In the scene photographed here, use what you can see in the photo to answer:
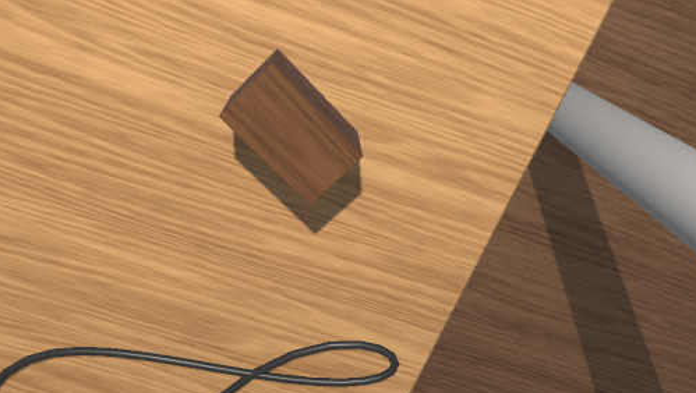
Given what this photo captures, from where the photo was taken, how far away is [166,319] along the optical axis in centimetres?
46.0

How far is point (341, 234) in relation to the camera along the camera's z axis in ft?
1.45

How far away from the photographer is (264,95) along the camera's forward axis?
0.35 m

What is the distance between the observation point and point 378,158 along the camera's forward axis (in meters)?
0.42

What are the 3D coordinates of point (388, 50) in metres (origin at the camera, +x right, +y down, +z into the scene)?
(0.024, -0.087, 0.401)

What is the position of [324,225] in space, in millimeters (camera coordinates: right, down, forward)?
(-16, 19, 439)

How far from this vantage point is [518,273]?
152.0 centimetres

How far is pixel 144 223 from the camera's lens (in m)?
0.43

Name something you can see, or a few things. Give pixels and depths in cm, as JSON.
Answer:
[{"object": "block", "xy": [293, 127], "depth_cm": 35.9}]

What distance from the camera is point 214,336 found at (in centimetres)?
46.6

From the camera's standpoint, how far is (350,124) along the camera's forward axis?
415mm
